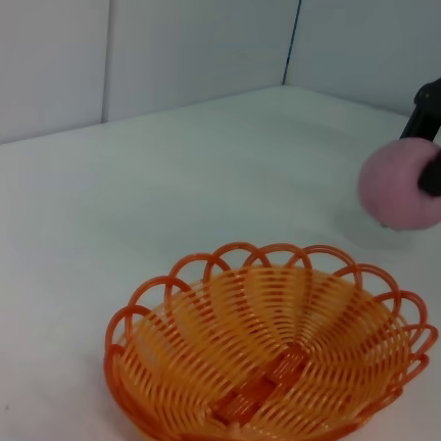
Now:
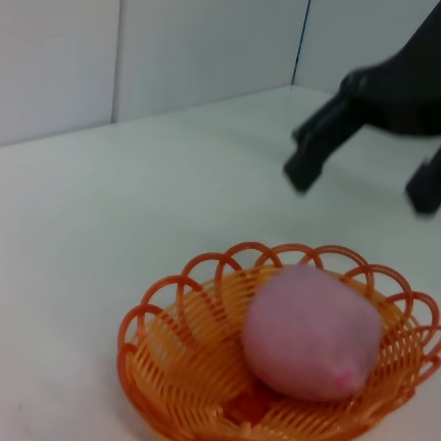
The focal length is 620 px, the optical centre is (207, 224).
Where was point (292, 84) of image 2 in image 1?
[283, 84]
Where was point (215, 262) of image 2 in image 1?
[204, 263]
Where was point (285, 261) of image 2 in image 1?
[273, 261]
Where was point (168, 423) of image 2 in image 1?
[155, 424]
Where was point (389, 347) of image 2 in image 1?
[377, 346]
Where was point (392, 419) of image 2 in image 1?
[380, 417]
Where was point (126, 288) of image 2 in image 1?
[115, 288]
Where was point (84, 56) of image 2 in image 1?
[73, 56]
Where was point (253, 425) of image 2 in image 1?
[242, 424]
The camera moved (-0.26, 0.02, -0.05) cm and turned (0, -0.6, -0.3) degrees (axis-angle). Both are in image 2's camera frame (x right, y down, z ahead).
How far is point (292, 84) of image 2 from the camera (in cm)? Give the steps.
Same point in image 1: (283, 84)
Lens distortion: small
With the camera's turn undone = (283, 84) rotated by (0, 0.6, 0.3) degrees = (290, 84)
Shift in x = 290 - 292 = -2 px, too small to triangulate
Depth ≈ 89.6 cm
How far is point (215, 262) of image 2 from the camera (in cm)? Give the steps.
Same point in image 1: (204, 263)
Lens distortion: small
With the camera's turn undone = (204, 263) rotated by (0, 0.6, 0.3) degrees = (210, 263)
Shift in x = 210 - 215 = -5 px, too small to triangulate
Depth ≈ 40.4 cm
